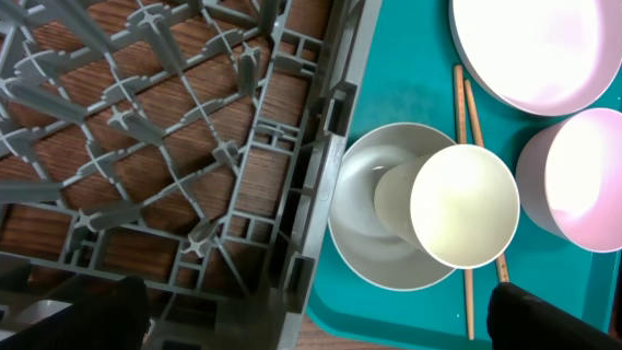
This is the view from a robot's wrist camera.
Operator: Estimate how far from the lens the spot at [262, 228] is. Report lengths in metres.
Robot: approximately 0.270 metres
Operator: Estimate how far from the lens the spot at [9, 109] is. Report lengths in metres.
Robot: approximately 0.239 metres
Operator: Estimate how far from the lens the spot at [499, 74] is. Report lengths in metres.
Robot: approximately 0.317 metres
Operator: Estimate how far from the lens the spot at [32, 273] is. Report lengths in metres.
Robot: approximately 0.239 metres
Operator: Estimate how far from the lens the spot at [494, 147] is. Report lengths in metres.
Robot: approximately 0.320 metres
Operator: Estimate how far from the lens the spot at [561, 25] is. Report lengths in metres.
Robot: approximately 0.334 metres
